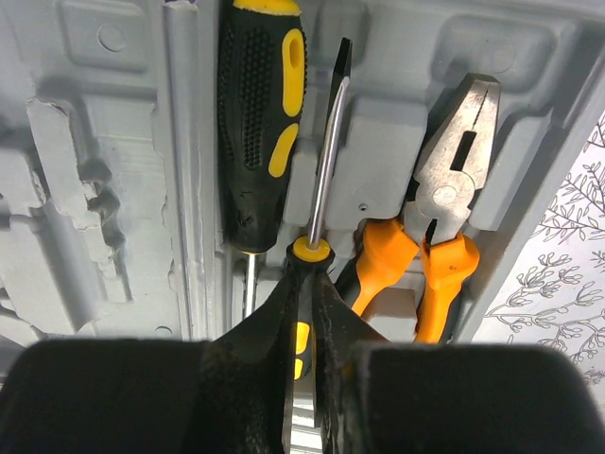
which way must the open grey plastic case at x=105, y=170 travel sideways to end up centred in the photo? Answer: right
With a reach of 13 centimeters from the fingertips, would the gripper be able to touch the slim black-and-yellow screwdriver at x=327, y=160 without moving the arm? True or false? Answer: True
